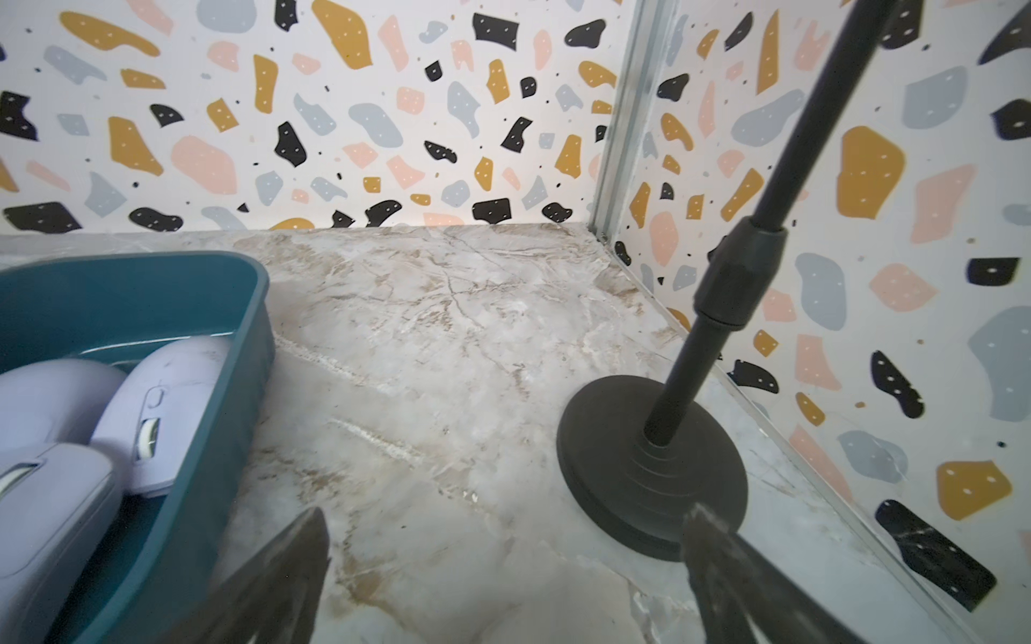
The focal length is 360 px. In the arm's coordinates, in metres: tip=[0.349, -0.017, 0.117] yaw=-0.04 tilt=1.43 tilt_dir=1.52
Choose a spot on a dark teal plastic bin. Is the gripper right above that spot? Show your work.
Dark teal plastic bin: at (105, 309)
Spot straight below the gripper: below the picture
Error right in the picture ≈ -0.271 m
Error up in the picture ≈ 0.152 m
Picture right, in the arm's axes = (cos(yaw), sin(yaw)) = (cos(-0.04), sin(-0.04)) = (0.999, -0.040)
Picture up, in the arm's axes = (-sin(yaw), cos(yaw)) = (0.040, 0.999)
Move = error right · picture right + error up · picture up = -0.271 · (0.999, -0.040) + 0.152 · (0.040, 0.999) = (-0.265, 0.163) m
New position = tip + move = (0.349, -0.017) + (-0.265, 0.163) = (0.084, 0.146) m
Length of the move = √((-0.265)² + 0.163²) = 0.311 m
Lined up (within 0.02 m)? 0.311 ≥ 0.02, so no
